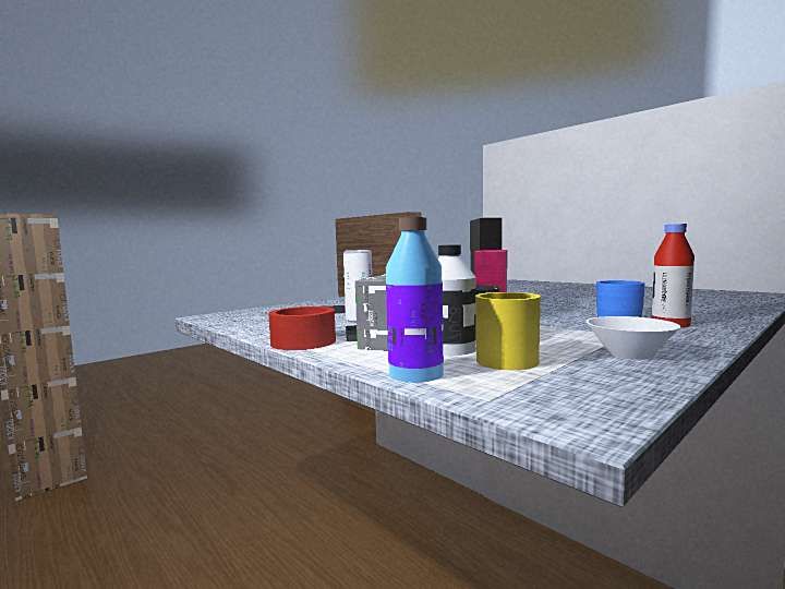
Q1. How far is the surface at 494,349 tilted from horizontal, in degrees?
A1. 89 deg.

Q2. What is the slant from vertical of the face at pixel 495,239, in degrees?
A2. 0 deg.

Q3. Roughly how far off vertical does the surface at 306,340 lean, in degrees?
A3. 0 deg.

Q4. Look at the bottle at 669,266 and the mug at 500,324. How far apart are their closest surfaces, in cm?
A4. 28 cm.

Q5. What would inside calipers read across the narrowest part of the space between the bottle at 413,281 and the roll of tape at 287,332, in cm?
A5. 16 cm.

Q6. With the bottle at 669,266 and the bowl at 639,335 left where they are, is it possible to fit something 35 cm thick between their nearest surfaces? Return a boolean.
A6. False

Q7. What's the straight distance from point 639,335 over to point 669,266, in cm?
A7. 27 cm.

